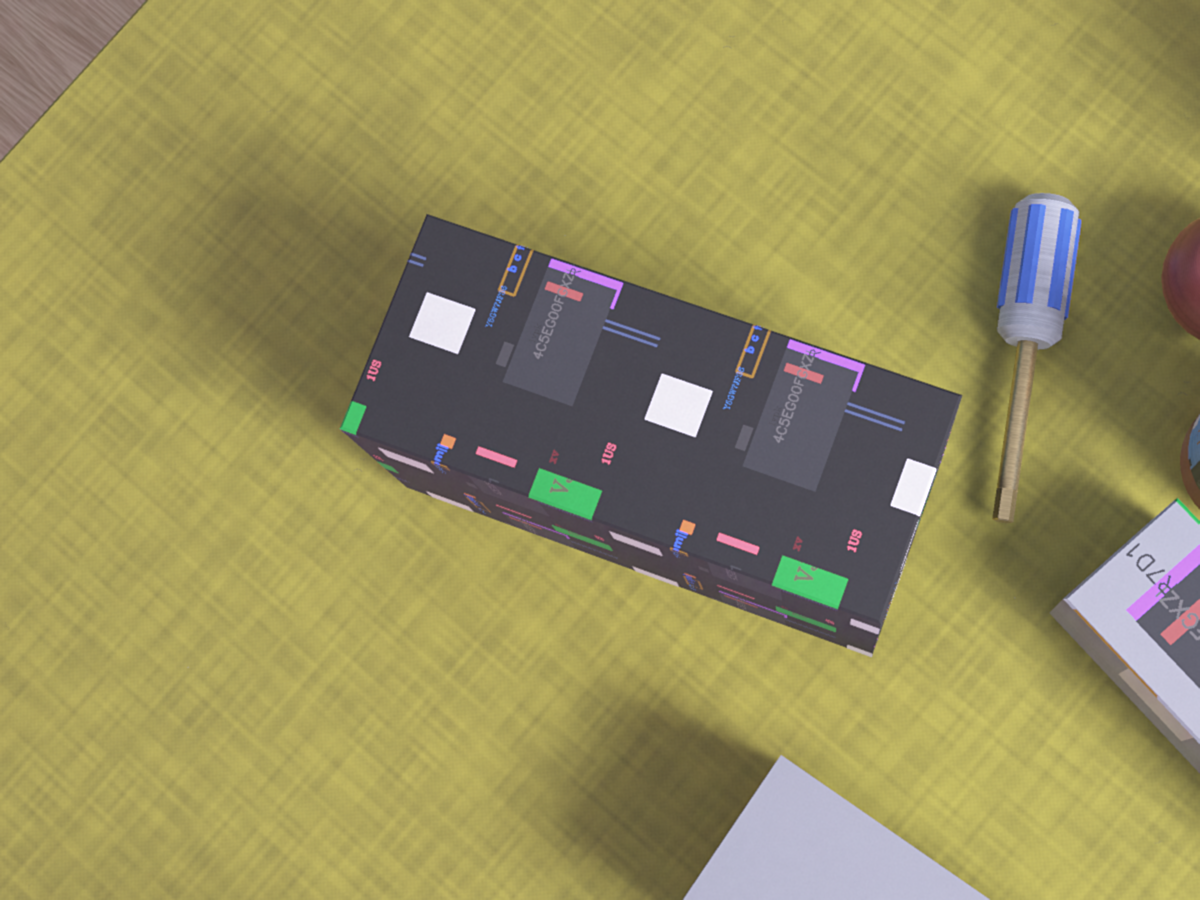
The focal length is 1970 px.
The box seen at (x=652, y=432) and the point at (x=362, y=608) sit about 0.144m from each other.
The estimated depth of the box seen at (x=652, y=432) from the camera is 0.543m.
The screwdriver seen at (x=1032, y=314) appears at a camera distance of 0.613m.
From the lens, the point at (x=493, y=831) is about 0.620m away.
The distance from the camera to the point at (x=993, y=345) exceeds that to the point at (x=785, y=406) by 0.093m.
